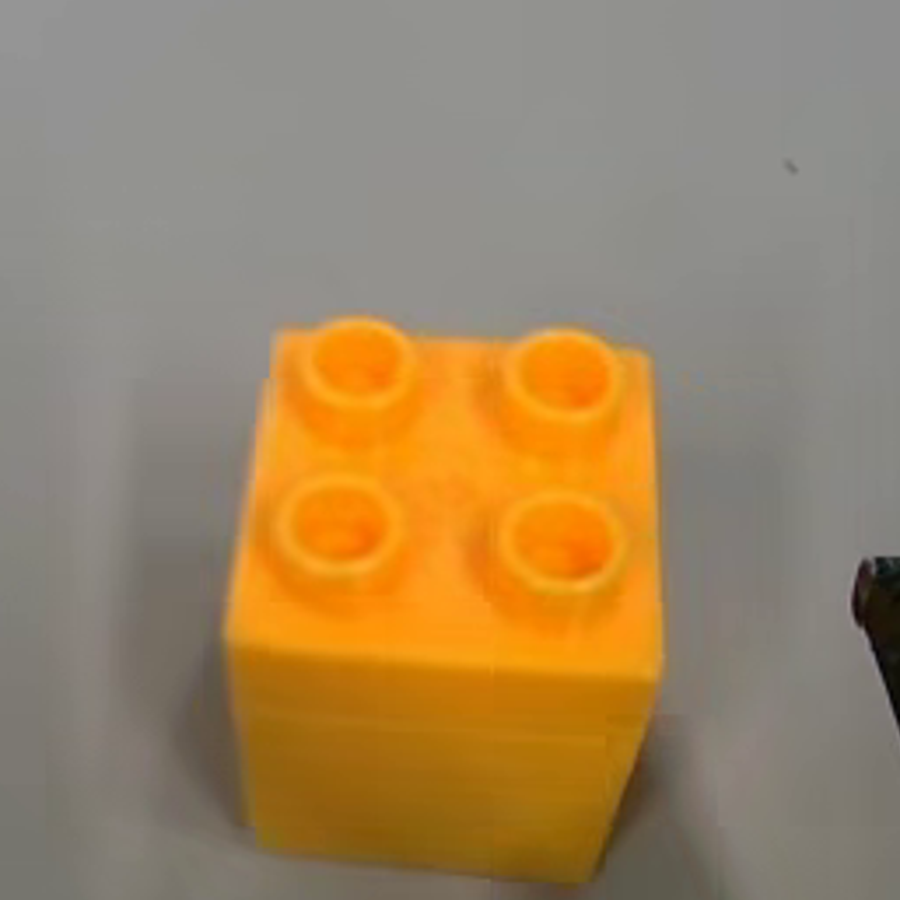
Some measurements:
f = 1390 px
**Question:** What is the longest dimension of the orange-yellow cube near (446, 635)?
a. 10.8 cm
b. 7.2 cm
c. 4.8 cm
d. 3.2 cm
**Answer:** c.

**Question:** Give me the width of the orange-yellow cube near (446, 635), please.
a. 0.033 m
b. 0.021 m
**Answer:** a.

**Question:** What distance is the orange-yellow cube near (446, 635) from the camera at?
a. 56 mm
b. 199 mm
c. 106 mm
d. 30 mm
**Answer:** c.

